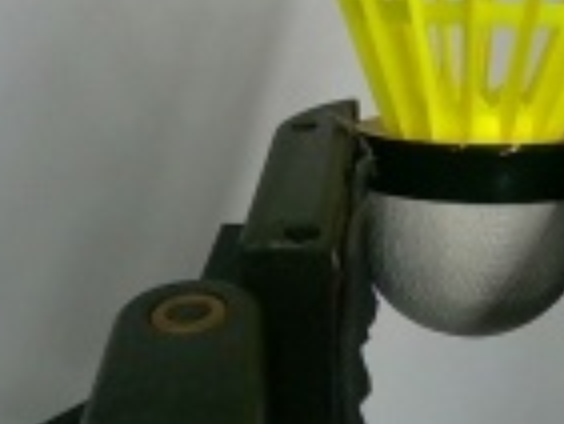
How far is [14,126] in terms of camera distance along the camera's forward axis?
0.23m

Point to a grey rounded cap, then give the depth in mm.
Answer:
(470, 254), 88 mm

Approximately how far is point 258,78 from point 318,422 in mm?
160

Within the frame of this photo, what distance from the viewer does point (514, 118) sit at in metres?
0.09

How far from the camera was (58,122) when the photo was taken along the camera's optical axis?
0.23m

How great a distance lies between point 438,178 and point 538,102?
0.042ft

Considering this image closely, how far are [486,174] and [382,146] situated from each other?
1.1cm

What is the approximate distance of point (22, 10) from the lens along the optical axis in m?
0.23

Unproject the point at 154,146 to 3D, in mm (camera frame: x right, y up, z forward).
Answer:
(-32, 17, 228)

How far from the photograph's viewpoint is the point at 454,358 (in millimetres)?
225

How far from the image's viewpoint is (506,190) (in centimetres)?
8.6

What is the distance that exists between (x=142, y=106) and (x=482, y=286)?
0.15m

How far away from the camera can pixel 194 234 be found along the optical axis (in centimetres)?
22.7

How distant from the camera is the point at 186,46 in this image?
230mm

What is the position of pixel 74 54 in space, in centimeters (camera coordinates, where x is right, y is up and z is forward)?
(-5.3, 4.1, 23.0)
